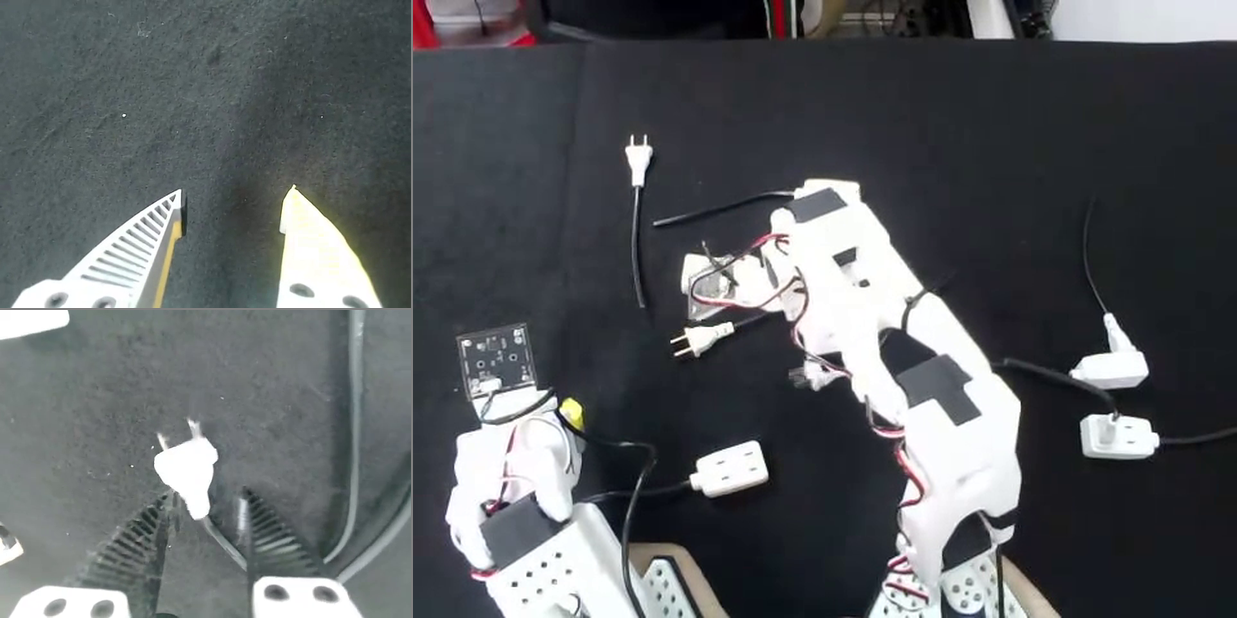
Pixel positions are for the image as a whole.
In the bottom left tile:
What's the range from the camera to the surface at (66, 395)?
approximately 13.2 centimetres
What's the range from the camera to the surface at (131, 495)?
approximately 15.5 centimetres
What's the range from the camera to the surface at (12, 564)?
approximately 22.9 centimetres
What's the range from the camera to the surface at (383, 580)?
approximately 14.3 centimetres
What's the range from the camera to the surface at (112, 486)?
approximately 15.5 centimetres
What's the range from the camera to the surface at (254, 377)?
approximately 10.7 centimetres
